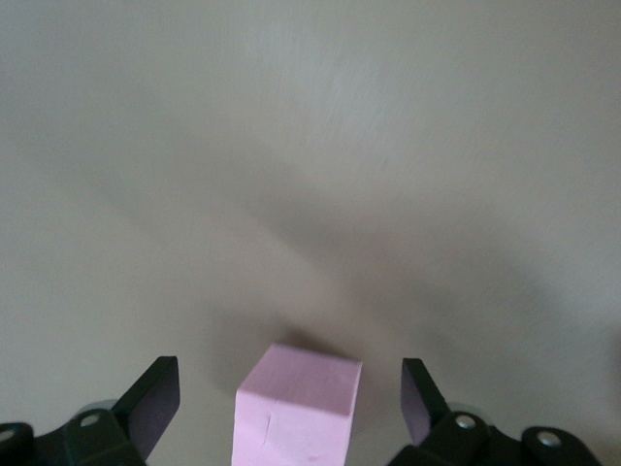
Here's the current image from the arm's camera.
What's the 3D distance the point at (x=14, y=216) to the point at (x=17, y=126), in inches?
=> ~2.7 inches
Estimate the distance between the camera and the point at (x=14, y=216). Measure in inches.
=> ~11.5 inches
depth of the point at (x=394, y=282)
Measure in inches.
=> ~9.4 inches
